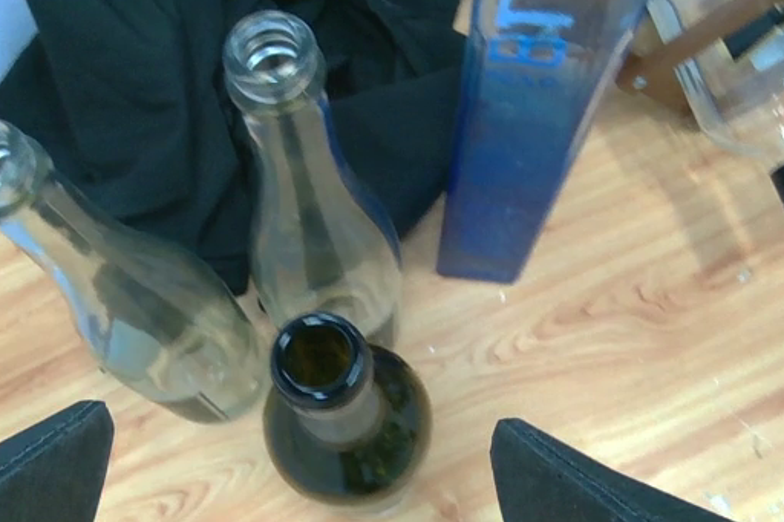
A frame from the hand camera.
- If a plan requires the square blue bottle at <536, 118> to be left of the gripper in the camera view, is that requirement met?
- No.
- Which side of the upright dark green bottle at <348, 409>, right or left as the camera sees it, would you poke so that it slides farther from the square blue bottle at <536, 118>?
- Right.
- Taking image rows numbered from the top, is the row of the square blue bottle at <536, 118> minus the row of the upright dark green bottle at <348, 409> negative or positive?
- Negative.
